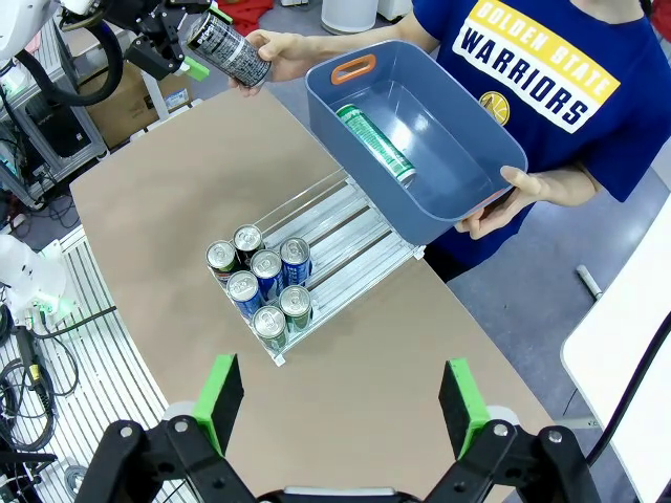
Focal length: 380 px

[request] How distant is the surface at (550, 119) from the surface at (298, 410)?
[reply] 0.659 m
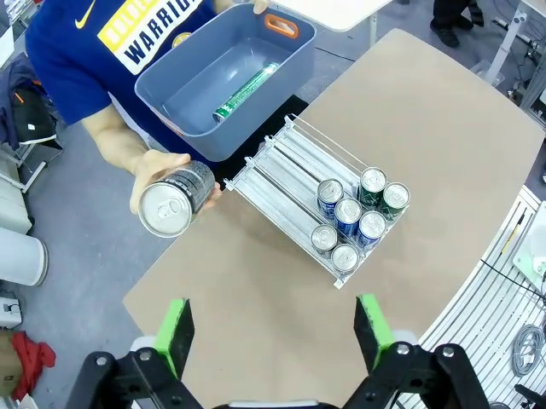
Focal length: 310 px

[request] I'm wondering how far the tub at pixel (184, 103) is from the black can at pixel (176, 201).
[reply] 0.334 m
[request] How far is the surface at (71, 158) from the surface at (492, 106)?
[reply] 2.764 m
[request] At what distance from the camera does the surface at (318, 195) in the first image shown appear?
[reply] 0.831 m
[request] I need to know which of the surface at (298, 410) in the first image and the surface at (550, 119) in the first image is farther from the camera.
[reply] The surface at (298, 410) in the first image
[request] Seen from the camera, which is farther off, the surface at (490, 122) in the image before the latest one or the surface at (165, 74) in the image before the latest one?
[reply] The surface at (490, 122) in the image before the latest one
